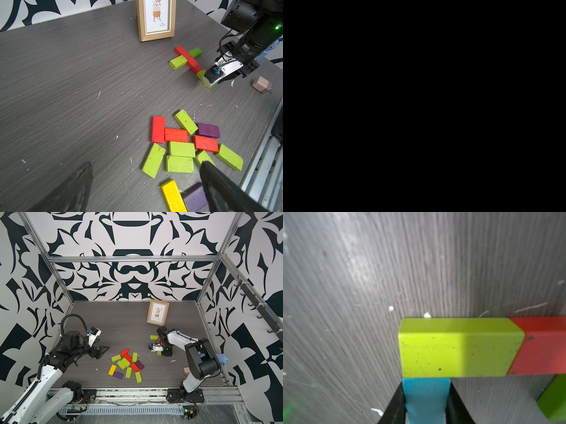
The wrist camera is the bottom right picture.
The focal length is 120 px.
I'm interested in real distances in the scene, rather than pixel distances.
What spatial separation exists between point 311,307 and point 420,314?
0.057m

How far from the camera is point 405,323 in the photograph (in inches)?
2.38

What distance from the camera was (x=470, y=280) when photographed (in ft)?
0.186

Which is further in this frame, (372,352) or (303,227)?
(372,352)

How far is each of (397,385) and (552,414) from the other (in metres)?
0.127

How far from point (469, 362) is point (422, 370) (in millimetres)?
25

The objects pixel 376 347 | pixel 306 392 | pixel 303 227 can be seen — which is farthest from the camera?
pixel 306 392

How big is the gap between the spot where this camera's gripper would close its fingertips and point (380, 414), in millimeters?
61

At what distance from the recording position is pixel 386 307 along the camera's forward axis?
6.4cm

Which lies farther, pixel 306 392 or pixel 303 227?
pixel 306 392

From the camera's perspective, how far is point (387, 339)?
7.3cm

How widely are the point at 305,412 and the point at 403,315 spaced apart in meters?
0.138

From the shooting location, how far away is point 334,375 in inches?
3.47

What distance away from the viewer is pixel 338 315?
66mm

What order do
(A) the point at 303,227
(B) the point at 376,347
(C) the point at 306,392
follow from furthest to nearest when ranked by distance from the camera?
(C) the point at 306,392, (B) the point at 376,347, (A) the point at 303,227

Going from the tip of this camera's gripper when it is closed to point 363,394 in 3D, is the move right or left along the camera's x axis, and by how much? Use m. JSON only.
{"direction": "left", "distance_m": 0.054}

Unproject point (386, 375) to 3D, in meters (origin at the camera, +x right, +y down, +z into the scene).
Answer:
(-0.028, 0.040, 0.089)

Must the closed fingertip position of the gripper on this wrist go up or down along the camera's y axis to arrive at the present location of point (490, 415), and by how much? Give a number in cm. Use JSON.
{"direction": "down", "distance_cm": 4.2}

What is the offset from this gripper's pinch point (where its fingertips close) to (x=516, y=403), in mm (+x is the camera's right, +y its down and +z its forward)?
(83, 22, 13)

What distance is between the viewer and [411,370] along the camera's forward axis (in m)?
0.064

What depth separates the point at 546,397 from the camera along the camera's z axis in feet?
0.314

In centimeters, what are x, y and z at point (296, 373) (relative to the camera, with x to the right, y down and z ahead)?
(-9.2, 3.8, 8.8)

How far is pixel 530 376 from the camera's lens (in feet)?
0.296

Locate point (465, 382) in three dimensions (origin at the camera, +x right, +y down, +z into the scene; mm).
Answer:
(32, 48, 93)

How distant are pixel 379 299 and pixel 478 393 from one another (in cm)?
10.5

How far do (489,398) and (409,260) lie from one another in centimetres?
12.3
